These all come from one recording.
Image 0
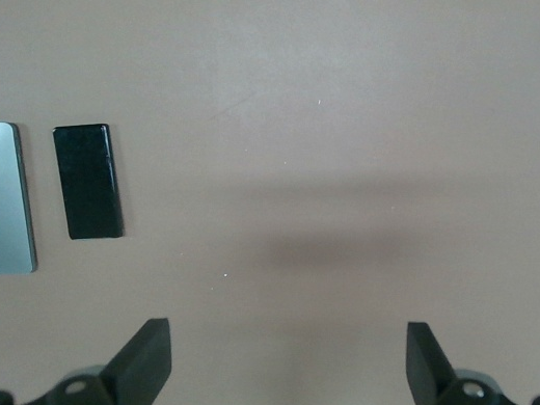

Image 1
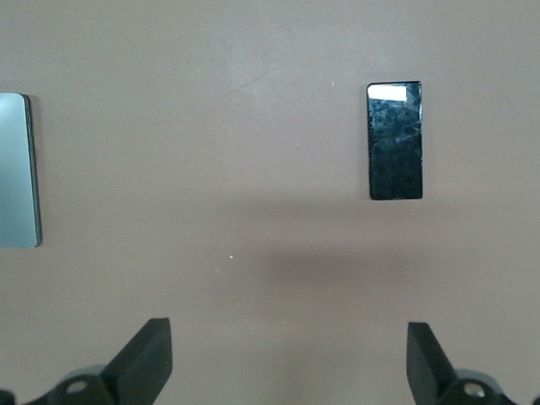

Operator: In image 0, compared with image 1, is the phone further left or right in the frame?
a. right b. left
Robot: b.
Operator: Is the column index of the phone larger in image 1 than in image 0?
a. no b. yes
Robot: b.
